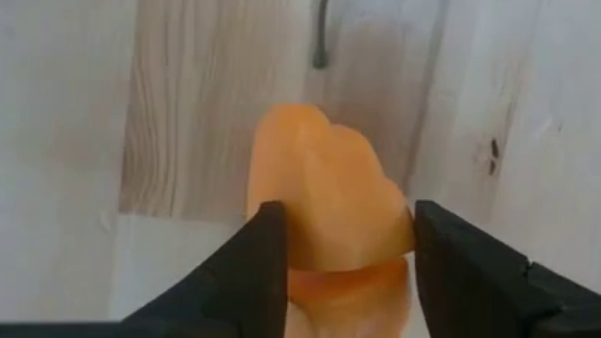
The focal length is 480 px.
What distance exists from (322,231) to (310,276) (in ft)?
0.03

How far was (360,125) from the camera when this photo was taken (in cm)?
12.8

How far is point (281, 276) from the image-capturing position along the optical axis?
0.09 metres

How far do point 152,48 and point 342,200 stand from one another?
59 millimetres

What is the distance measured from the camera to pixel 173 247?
0.13m

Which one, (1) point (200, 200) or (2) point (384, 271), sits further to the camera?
(1) point (200, 200)

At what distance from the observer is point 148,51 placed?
11.6cm

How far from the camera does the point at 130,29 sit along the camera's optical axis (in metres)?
0.11

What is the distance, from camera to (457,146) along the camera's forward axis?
13.3 cm

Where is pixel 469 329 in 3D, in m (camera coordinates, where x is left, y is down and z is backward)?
(-0.027, 0.025, -0.077)

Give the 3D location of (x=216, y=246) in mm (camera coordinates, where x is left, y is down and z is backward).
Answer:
(23, 21, -132)

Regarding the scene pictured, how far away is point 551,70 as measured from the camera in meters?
0.13

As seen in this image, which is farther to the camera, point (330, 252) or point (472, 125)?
point (472, 125)

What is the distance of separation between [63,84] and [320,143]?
64 mm

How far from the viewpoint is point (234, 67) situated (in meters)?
0.12

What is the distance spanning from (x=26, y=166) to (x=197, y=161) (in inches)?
1.65

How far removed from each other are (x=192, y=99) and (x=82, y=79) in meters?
0.03

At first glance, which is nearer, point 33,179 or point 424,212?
point 424,212

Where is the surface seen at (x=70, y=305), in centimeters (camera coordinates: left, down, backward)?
(6.2, 3.7, -13.2)

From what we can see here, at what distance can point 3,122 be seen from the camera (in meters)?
0.12
